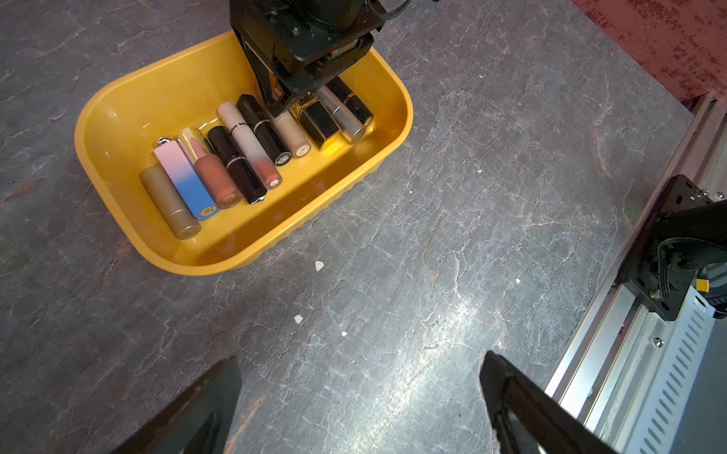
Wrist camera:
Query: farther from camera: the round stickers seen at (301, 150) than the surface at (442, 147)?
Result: No.
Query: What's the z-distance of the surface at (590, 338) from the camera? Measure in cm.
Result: Approximately 28.0 cm.
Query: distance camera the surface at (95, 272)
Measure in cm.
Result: Approximately 21.6 cm.
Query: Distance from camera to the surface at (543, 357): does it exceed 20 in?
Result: No.
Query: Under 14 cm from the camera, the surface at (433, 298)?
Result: No.
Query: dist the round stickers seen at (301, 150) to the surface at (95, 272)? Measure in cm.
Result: Approximately 20.2 cm.
